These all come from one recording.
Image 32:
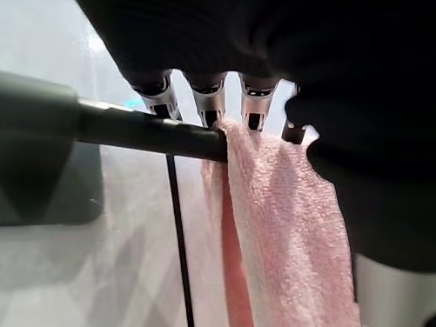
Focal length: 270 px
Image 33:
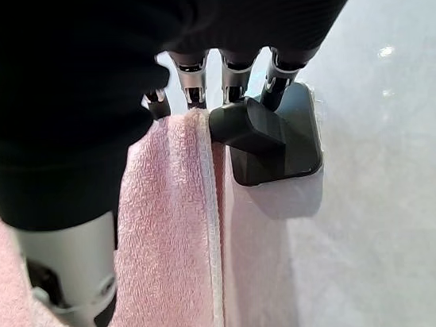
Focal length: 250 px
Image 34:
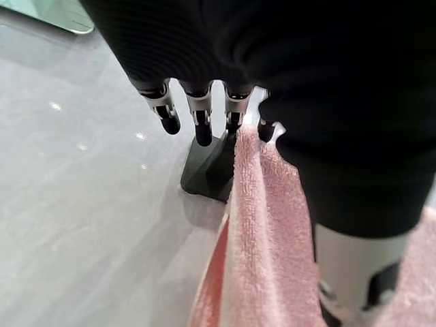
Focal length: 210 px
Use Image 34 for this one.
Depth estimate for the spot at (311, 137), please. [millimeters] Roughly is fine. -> 54 millimetres
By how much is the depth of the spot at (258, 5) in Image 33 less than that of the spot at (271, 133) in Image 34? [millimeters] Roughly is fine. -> 95 millimetres
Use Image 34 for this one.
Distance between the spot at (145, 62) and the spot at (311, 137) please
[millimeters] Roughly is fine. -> 67 millimetres
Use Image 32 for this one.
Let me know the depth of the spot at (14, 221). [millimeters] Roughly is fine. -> 145 millimetres
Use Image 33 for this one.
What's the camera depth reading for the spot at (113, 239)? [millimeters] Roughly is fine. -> 73 millimetres
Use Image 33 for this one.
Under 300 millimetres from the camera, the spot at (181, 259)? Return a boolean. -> True
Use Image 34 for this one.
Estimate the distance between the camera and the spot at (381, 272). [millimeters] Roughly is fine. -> 55 millimetres
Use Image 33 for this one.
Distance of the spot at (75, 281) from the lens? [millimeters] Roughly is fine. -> 66 millimetres
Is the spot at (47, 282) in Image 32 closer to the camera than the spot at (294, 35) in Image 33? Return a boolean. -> False
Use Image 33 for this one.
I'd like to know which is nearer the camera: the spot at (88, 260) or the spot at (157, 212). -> The spot at (88, 260)
